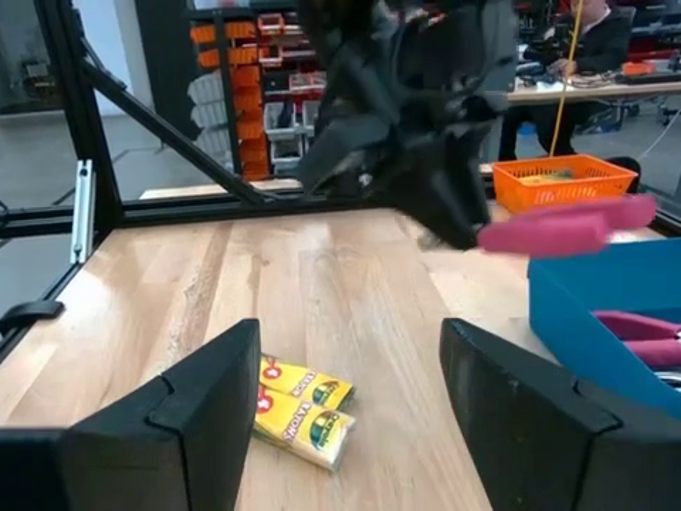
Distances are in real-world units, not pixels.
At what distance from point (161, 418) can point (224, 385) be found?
15 mm

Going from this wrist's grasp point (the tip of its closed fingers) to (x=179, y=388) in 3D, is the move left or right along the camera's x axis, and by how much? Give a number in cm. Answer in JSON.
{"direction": "left", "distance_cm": 2.6}

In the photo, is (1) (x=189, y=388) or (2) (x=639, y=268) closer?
(1) (x=189, y=388)

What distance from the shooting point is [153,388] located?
67 millimetres

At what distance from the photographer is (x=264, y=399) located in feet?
1.06

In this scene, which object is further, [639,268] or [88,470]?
[639,268]

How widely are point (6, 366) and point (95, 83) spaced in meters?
0.38

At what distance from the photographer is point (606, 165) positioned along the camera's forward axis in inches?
26.37

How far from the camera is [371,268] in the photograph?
1.731 ft

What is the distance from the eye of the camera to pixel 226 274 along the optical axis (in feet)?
1.73

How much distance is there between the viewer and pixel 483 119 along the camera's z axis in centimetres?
29.1

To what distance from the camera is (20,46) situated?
14.362 feet

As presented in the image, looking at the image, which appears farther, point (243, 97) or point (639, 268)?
point (243, 97)

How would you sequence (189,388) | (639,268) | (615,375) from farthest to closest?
(639,268) → (615,375) → (189,388)

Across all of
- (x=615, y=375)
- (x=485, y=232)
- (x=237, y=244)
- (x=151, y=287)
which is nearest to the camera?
(x=485, y=232)

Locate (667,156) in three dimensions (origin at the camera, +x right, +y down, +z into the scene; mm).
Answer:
(2209, -669, 3286)

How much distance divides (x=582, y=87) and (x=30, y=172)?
3729 millimetres

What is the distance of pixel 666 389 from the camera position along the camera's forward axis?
265 mm

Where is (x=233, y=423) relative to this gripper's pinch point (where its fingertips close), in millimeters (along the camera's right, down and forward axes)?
(-21, 10, -31)

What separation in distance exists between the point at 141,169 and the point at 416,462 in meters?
3.54

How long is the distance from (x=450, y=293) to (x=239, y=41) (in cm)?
230.9

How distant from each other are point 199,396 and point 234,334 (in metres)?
0.03

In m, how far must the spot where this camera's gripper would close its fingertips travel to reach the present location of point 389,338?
0.31

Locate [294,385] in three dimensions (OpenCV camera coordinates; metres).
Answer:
(-0.034, 0.095, 0.334)

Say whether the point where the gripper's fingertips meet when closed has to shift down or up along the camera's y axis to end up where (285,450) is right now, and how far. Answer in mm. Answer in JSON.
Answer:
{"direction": "down", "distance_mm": 112}

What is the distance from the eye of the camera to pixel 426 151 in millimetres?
276

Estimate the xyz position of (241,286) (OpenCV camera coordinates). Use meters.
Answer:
(-0.110, 0.034, 0.503)
